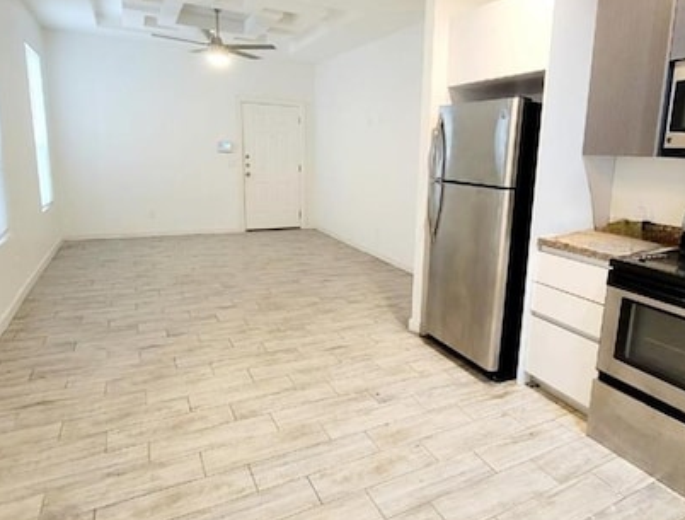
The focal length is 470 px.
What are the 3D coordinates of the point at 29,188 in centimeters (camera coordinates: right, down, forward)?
(-290, -70, 474)

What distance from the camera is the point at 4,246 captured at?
3768 mm

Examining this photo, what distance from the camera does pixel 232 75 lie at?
22.4 feet

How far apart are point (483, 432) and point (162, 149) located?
6.01 metres

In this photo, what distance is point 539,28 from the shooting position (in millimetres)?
2284

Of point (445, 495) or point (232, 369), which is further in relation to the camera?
point (232, 369)

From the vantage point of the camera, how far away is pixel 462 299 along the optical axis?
2882 millimetres

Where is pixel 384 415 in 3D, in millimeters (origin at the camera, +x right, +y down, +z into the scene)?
(232, 791, 2457)

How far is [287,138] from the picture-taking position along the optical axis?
7.39 metres

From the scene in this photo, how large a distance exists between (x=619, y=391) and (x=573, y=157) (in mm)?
1245

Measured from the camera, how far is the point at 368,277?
5023 millimetres

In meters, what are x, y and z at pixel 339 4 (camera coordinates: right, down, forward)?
(0.00, -2.39, 4.26)

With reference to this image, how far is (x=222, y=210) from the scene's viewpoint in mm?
7262

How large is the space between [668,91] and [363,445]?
215 centimetres

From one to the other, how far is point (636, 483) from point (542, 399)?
2.24ft

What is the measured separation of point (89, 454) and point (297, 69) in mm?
6273

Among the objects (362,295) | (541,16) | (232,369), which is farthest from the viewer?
(362,295)

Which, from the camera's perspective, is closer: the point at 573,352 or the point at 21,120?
the point at 573,352

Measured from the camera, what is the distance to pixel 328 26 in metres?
5.16

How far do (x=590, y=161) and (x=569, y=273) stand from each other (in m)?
0.72

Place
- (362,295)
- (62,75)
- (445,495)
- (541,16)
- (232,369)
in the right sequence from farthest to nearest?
(62,75) → (362,295) → (232,369) → (541,16) → (445,495)

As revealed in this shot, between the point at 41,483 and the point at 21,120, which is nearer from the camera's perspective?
the point at 41,483

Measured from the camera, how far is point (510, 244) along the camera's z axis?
8.39ft
